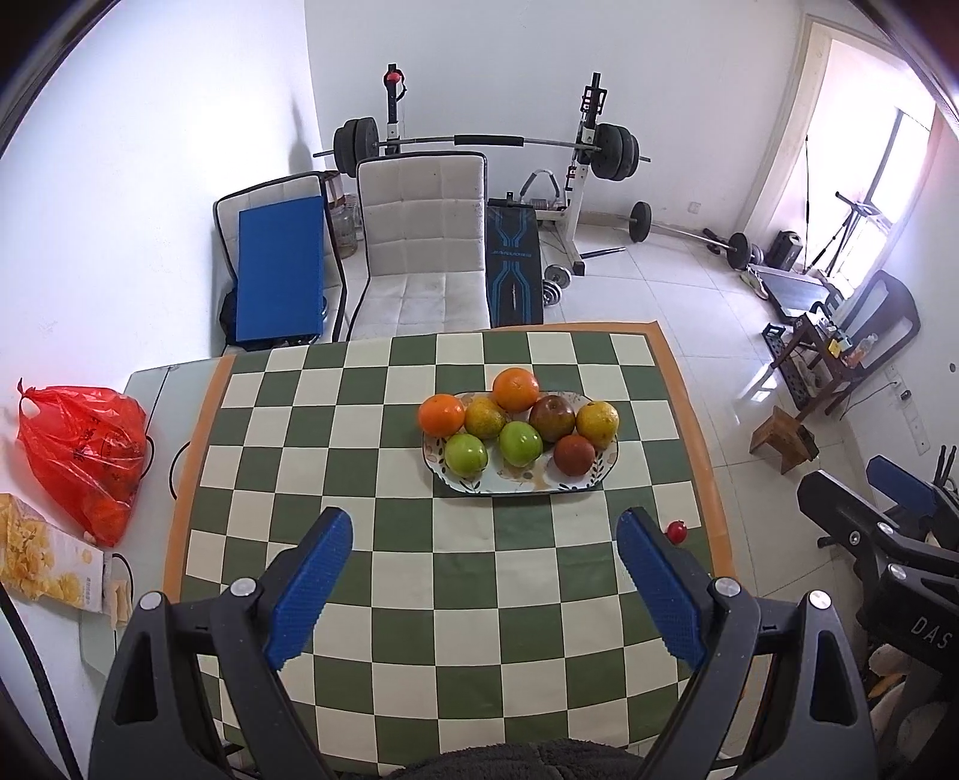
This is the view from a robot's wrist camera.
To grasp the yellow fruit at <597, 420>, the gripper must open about 6 cm.
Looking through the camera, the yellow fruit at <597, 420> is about 47 cm away.
